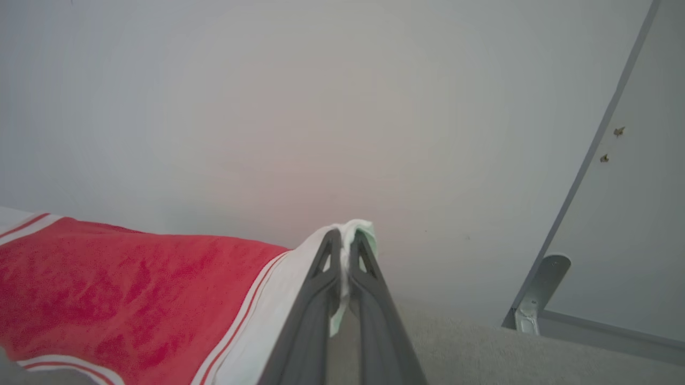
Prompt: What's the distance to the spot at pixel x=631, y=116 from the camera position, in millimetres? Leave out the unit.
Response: 255

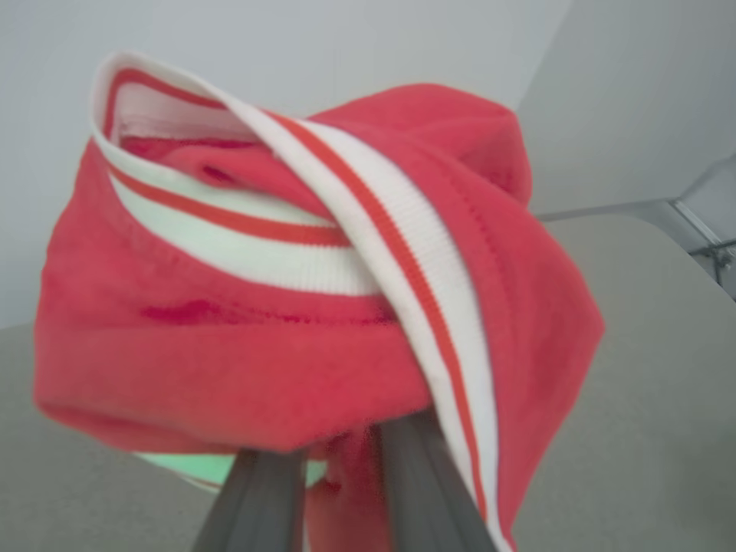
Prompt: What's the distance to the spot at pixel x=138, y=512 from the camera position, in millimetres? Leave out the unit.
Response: 272

